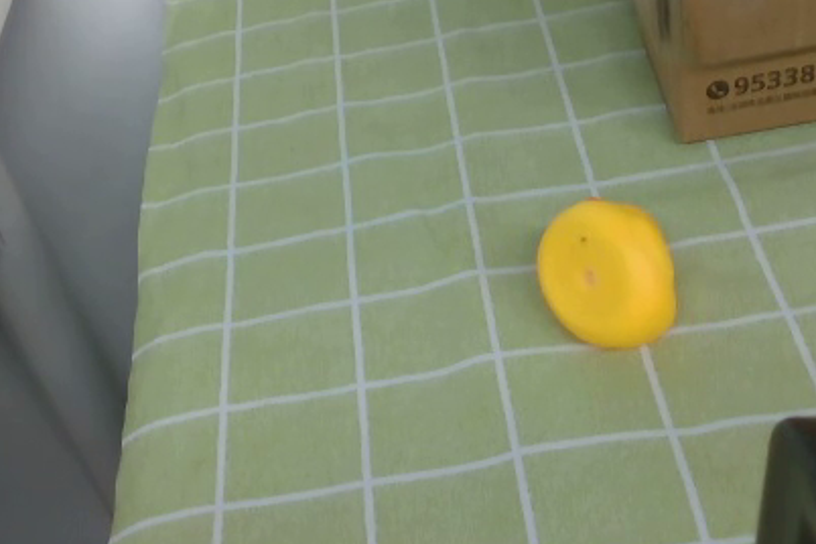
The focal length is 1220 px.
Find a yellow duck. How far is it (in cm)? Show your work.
Position in the image: (607, 275)
Endpoints: (606, 201), (606, 348)
Size in pixels = 348 − 201 = 147 px
Physical size ≈ 5.0 cm
Depth = focal length × physical size ÷ size in pixels = 1220 × 5.0 ÷ 147 = 41.5 cm
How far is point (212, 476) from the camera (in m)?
0.418
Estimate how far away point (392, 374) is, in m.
0.438
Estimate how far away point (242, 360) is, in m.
0.460
